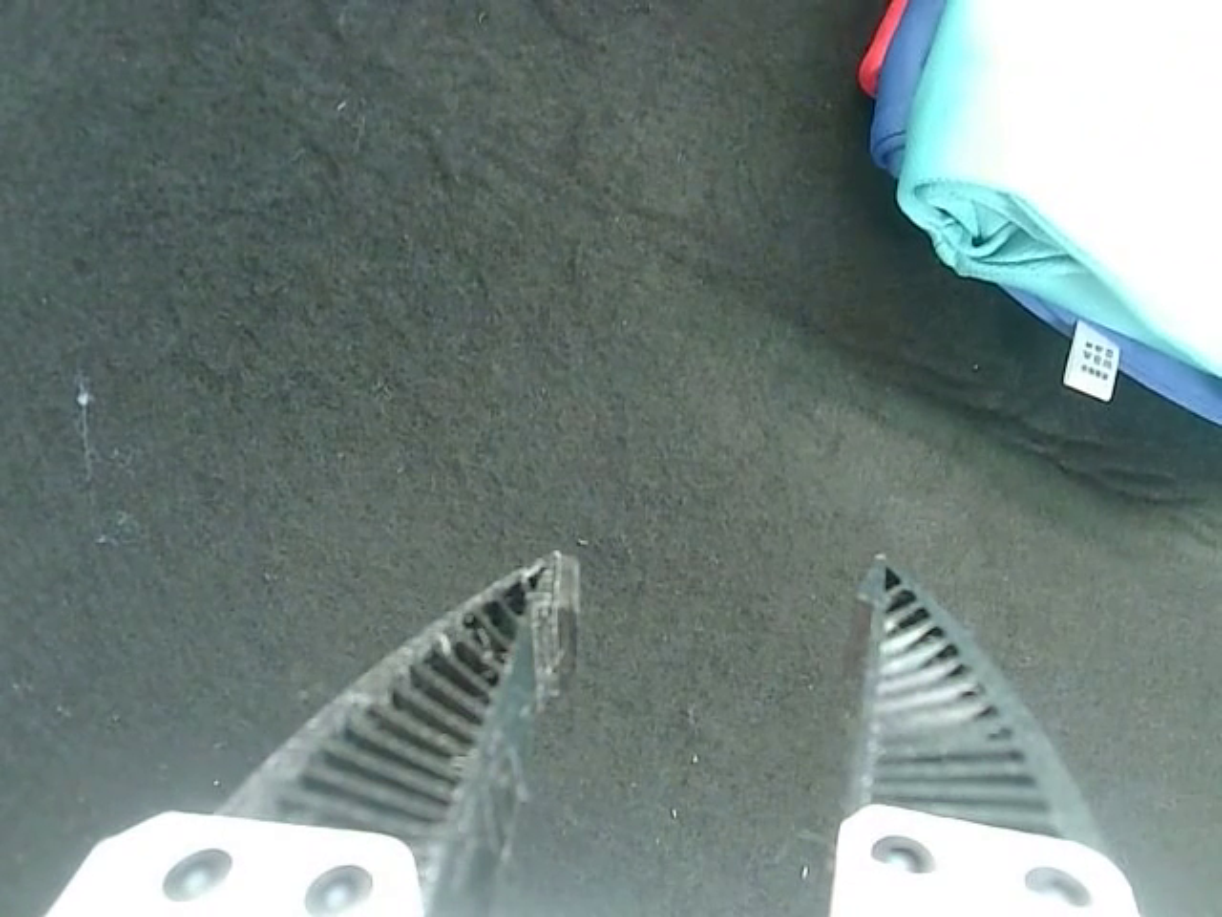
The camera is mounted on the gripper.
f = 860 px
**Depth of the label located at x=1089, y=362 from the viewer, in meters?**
0.234 m

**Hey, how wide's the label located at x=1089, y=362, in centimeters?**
1.4 cm

